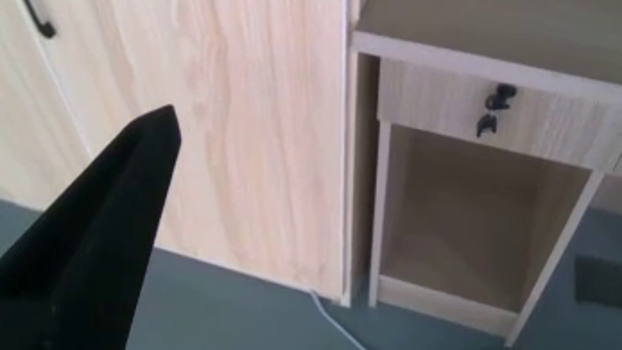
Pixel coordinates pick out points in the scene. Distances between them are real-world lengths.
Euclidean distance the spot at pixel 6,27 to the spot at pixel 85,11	15.3 centimetres
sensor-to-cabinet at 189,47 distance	72.5 centimetres
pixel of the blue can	not found
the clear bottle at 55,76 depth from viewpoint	not in the image
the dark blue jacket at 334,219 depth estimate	not in this picture
